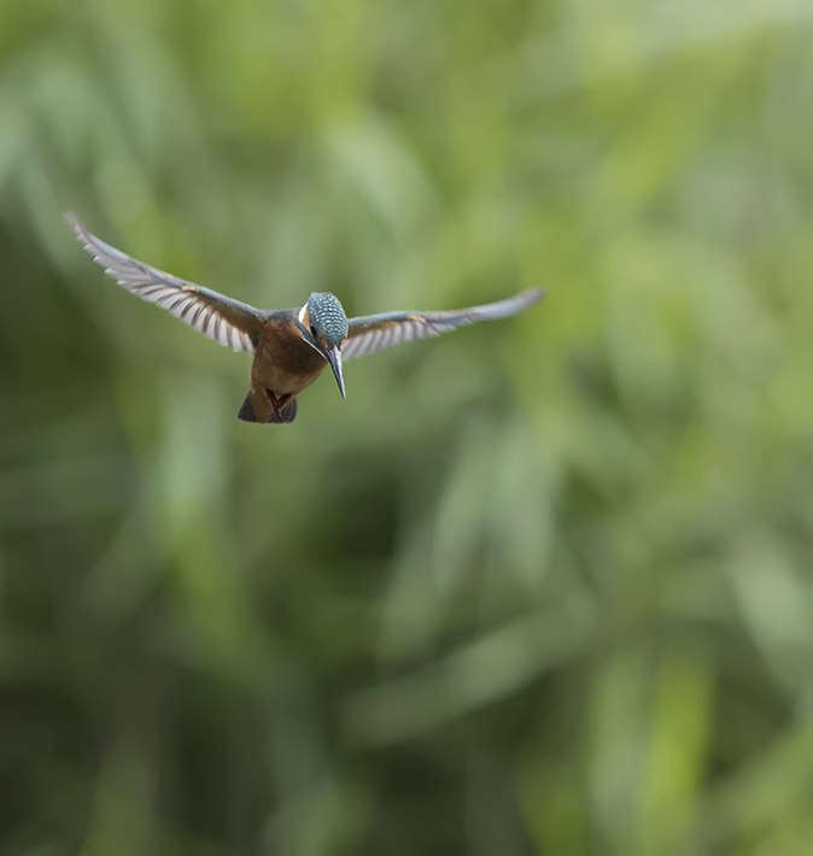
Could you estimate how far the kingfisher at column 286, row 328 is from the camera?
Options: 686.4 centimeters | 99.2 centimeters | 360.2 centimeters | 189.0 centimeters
99.2 centimeters
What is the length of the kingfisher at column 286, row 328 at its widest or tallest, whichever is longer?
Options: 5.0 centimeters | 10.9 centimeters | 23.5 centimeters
23.5 centimeters
